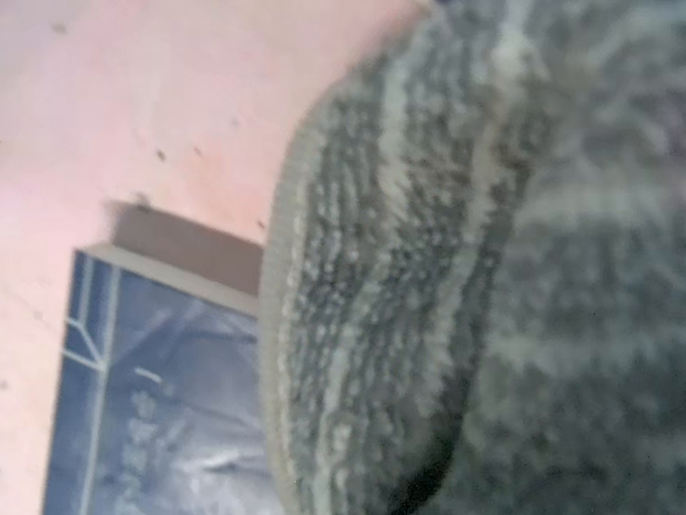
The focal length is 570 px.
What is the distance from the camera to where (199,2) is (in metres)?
0.10

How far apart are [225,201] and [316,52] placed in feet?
0.09

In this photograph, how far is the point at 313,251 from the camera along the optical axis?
0.09 m

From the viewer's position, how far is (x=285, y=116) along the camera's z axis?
95 millimetres

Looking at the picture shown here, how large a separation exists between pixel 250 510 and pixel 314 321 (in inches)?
1.30

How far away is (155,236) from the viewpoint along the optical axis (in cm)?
10.5

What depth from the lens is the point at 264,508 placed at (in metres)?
0.10

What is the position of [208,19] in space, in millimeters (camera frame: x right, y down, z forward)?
(-21, -36, 96)

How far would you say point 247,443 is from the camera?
93mm

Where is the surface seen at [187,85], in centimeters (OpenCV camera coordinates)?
(-2.6, -2.6, 9.9)

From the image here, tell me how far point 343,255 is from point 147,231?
3.9 cm

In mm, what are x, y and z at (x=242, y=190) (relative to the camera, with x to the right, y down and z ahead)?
(-17, -10, 99)

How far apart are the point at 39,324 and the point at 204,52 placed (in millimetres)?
60

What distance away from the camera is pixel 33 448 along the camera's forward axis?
4.75 inches

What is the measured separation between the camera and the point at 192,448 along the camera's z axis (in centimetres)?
9.6

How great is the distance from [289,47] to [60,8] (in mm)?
42

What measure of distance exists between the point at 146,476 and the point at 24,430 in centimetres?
3.8

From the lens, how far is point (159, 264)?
99 millimetres
